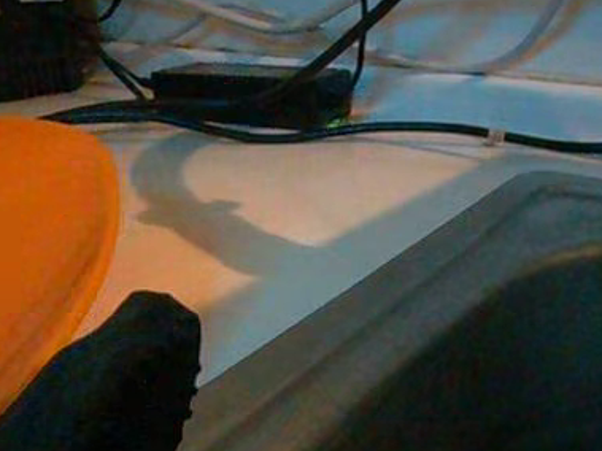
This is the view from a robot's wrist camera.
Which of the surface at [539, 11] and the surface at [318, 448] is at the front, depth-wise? the surface at [318, 448]
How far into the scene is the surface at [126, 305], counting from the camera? 9.6 centimeters
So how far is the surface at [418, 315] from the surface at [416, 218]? 8.3 centimeters
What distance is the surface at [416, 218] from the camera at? 27.2 centimeters
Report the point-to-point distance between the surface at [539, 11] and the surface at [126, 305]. 33.3 centimeters
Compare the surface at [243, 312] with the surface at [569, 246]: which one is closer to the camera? the surface at [243, 312]
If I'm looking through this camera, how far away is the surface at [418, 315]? 19.7 centimeters
